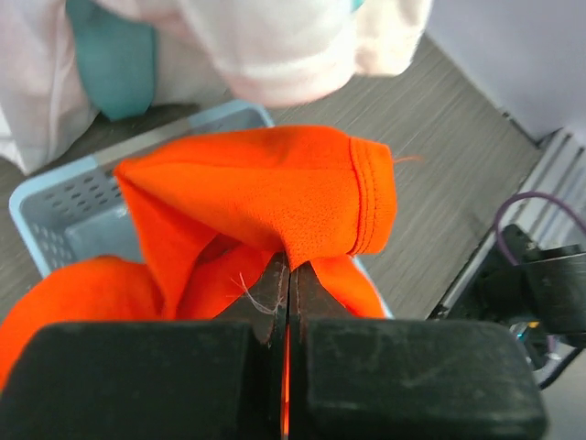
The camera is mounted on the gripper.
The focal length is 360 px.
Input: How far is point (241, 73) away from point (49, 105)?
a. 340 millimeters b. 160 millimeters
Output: b
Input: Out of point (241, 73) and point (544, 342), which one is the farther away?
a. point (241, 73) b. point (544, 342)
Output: b
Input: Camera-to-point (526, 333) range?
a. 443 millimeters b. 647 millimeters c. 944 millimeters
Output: a
